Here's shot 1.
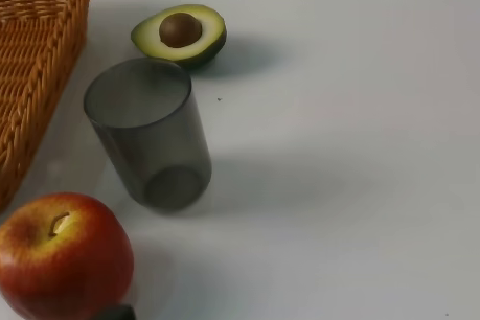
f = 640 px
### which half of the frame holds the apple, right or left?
Left.

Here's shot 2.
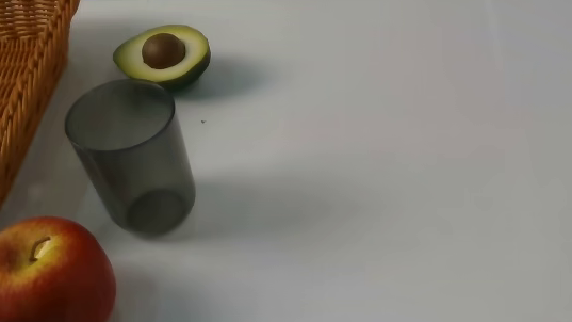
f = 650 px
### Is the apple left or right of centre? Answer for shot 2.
Left.

